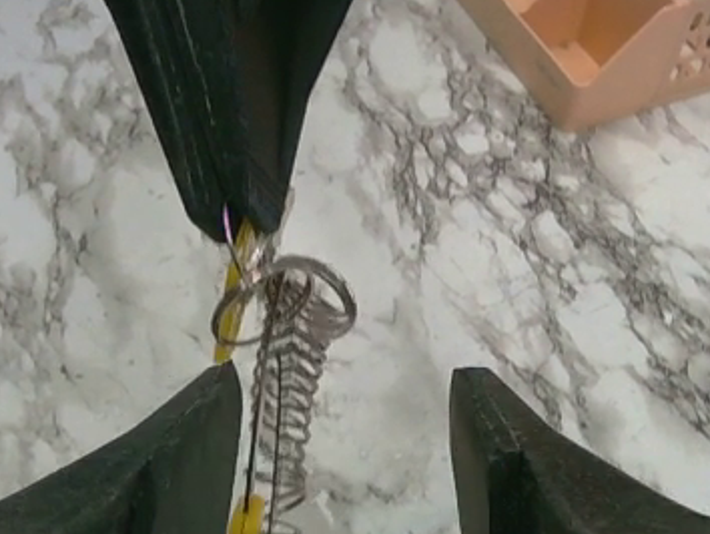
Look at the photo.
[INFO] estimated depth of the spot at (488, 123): 0.540 meters
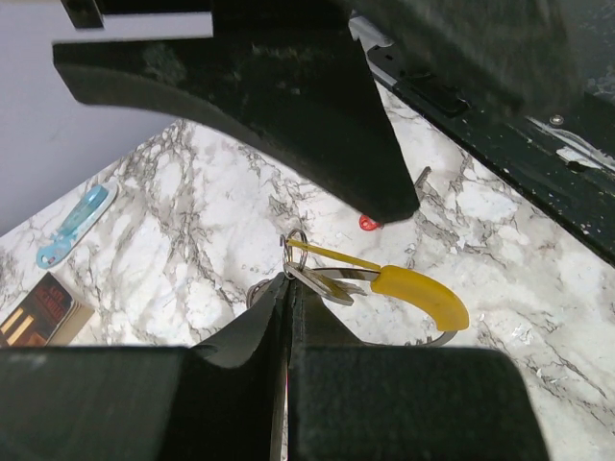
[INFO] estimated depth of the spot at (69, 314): 0.460 meters
